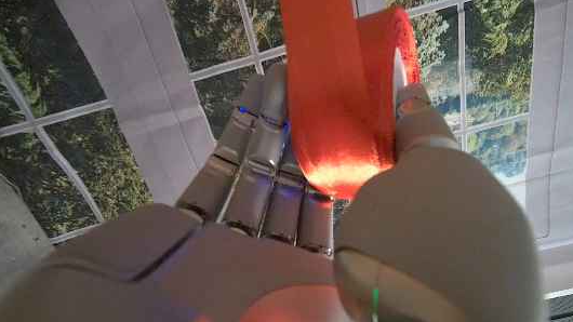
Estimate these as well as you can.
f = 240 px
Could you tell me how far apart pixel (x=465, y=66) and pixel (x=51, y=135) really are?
Approx. 72.8 cm.
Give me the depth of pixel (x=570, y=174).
Approx. 41.2 cm.
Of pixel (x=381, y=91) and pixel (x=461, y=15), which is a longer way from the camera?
Pixel (x=461, y=15).
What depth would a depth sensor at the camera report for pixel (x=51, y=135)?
Approx. 48.0 cm.
